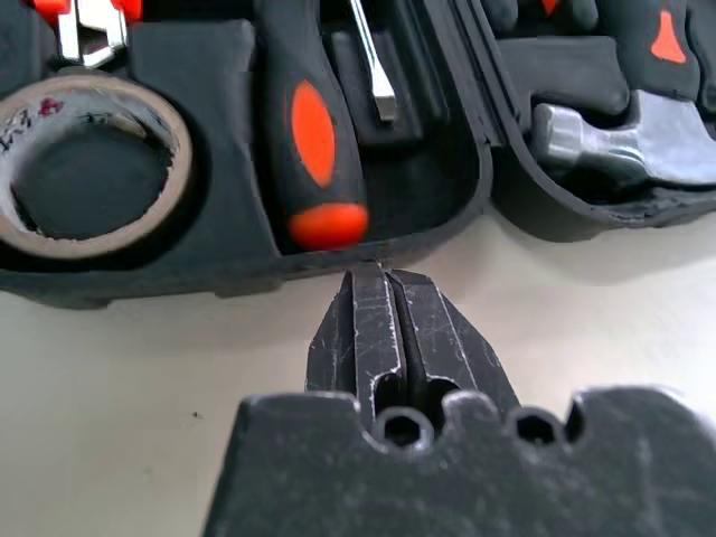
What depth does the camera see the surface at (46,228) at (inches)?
The camera is 4.4 in from the surface at (46,228).
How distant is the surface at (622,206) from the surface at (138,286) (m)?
About 0.147 m, straight-line.
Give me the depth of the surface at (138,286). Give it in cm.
Looks like 10.6 cm.
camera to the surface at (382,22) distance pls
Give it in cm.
About 15.9 cm from the camera.
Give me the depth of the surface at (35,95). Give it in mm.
115 mm, roughly.
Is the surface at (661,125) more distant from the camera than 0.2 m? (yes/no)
No.
